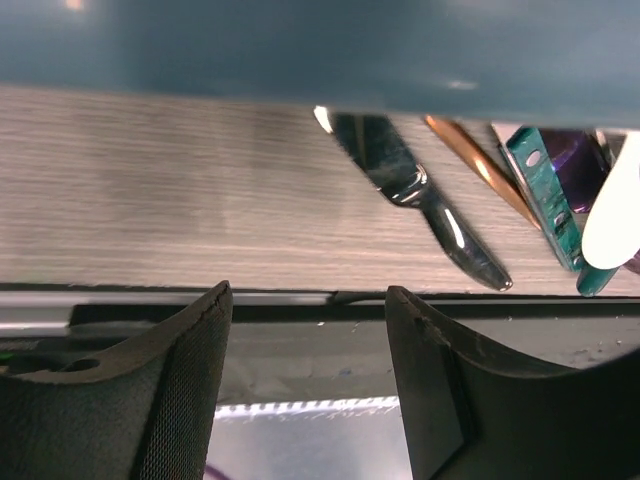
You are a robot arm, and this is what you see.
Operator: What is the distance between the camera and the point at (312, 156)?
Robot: approx. 144 millimetres
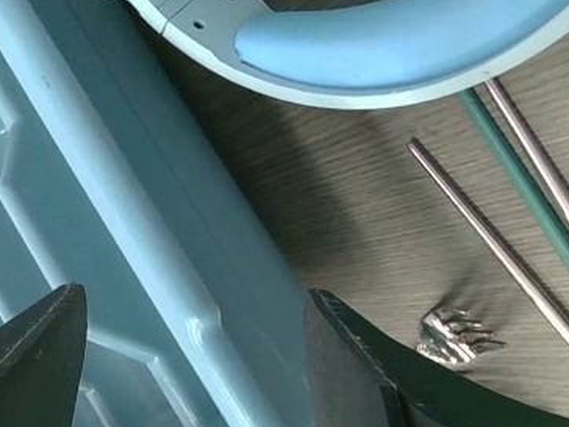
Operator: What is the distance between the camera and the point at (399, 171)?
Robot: approx. 260 millimetres
